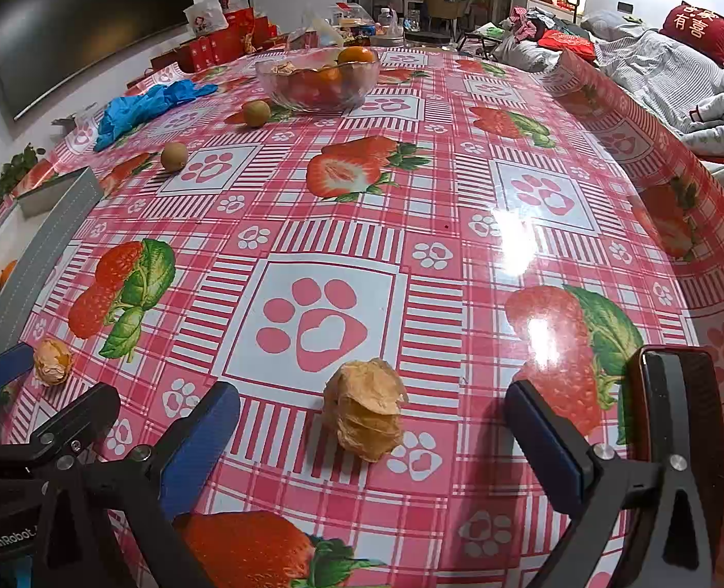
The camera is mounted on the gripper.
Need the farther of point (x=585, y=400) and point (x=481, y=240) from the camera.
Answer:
point (x=481, y=240)
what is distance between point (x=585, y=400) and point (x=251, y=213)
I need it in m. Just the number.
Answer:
0.201
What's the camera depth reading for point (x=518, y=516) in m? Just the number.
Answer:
0.081
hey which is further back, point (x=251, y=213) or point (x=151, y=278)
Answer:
point (x=251, y=213)
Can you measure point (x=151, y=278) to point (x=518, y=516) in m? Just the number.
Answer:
0.210
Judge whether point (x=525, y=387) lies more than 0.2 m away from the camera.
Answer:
no
